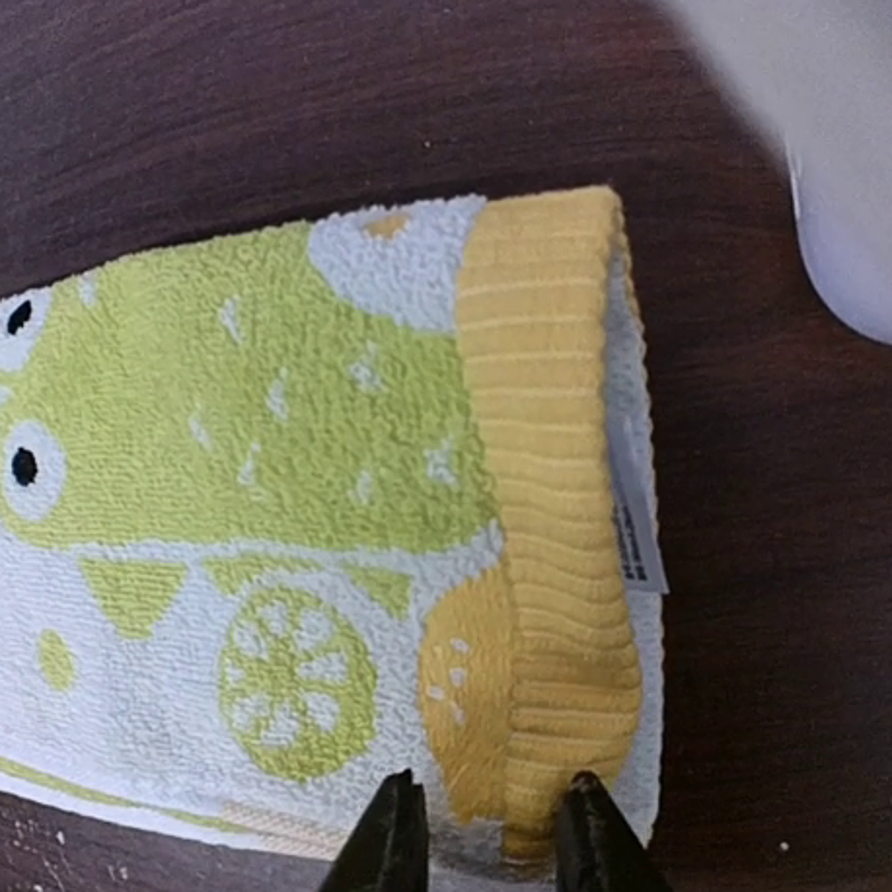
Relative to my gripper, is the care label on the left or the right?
Right
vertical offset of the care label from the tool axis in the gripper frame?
Up: 3.8 cm
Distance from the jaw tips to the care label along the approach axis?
1.6 cm
